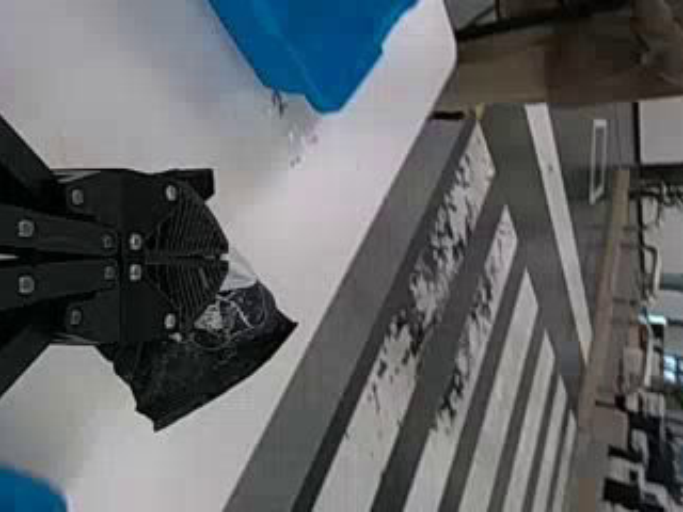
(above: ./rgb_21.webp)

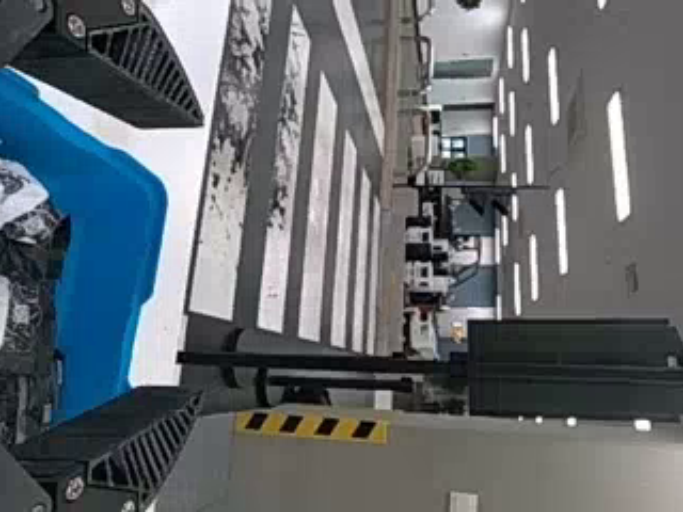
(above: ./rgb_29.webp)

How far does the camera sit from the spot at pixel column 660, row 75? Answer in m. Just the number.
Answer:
3.50
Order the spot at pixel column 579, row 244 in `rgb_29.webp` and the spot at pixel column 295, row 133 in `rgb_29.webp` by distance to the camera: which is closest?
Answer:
spot at pixel column 295, row 133 in `rgb_29.webp`
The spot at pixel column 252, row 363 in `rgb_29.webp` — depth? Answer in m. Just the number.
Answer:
1.72
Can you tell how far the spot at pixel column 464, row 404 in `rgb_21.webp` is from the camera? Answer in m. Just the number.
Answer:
2.75
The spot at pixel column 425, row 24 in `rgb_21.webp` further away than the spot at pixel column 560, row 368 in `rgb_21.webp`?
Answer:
No.
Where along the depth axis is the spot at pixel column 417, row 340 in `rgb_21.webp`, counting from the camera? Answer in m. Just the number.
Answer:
2.26
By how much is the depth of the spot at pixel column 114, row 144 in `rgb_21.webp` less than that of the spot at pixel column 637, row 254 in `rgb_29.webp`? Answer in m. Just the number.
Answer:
3.57
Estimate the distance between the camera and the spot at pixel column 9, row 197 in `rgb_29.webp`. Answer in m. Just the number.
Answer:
0.35
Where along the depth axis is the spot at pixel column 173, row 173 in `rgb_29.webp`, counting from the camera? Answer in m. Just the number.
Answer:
0.63
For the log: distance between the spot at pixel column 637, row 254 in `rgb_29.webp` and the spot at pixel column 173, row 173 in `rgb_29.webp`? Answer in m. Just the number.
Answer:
4.32
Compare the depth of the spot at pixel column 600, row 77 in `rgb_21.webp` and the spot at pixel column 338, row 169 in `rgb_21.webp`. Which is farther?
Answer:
spot at pixel column 600, row 77 in `rgb_21.webp`
